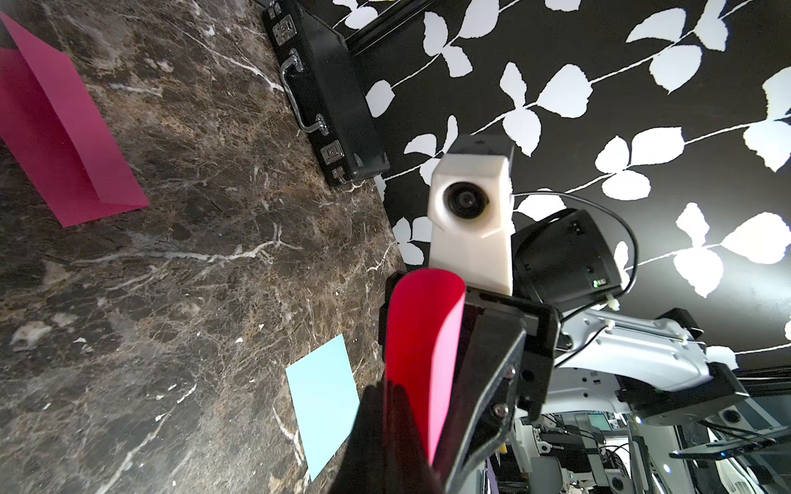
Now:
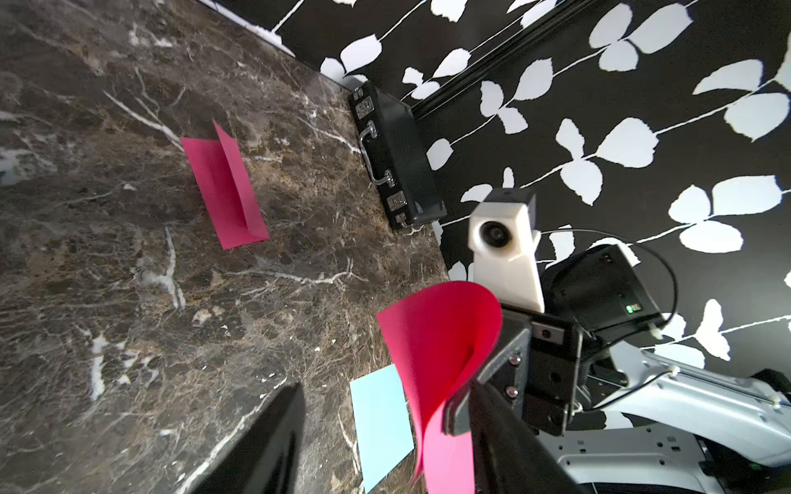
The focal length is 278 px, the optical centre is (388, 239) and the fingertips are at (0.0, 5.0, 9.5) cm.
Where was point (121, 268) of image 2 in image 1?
out of view
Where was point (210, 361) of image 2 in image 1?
[58, 394]
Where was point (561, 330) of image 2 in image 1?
[535, 318]
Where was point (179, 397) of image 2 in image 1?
[1, 459]
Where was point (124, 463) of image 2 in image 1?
out of view
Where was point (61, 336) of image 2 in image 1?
out of view
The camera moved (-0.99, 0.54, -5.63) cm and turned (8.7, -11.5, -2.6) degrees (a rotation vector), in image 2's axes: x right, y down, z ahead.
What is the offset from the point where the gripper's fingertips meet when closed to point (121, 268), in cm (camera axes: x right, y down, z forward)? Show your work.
In image 1: out of view, so can't triangulate
Depth by eye ≈ 21.5 cm
Right of the camera ≈ -20.7 cm
Down from the camera ≈ 2.1 cm
Offset = (right, down, depth) - fingertips = (-20.7, 2.1, 21.5) - (0.0, 5.0, 9.5) = (-20.7, -2.9, 12.0) cm
Between the fingers? no
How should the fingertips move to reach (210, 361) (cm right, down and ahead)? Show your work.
In image 1: (58, 394)
Lens distortion: small
Corrected for the turn = (58, 394) rotated by (-8.7, 11.5, 2.6) degrees = (141, 404)
Parallax in x = 141 - 210 = -69 px
Pixels from centre = 141 - 388 = -247 px
Depth = (focal length × move right - pixels from centre × move ahead) / parallax = (278 × (-0.99) - (-247) × (-5.63)) / (-69) = (-275.22 - 1390.61) / (-69) = -1665.83 / (-69) = 24.1 cm
Right of the camera ≈ -15.4 cm
Down from the camera ≈ 9.9 cm
Offset = (right, down, depth) - fingertips = (-15.4, 9.9, 24.1) - (0.0, 5.0, 9.5) = (-15.4, 4.9, 14.6) cm
Between the fingers? no
